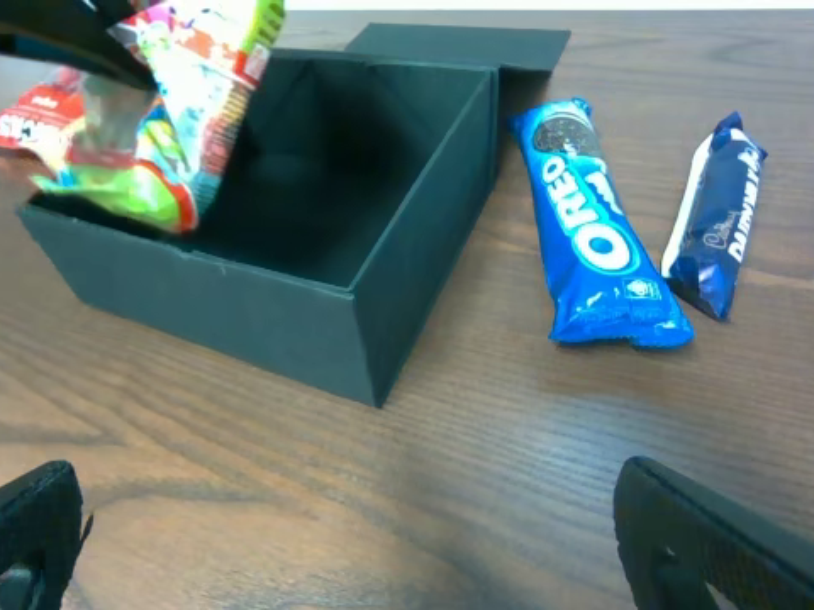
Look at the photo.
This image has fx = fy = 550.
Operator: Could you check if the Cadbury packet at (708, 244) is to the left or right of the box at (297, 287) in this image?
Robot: right
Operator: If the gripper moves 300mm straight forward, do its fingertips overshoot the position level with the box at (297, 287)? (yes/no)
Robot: yes
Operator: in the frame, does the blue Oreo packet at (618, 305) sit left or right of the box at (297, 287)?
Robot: right
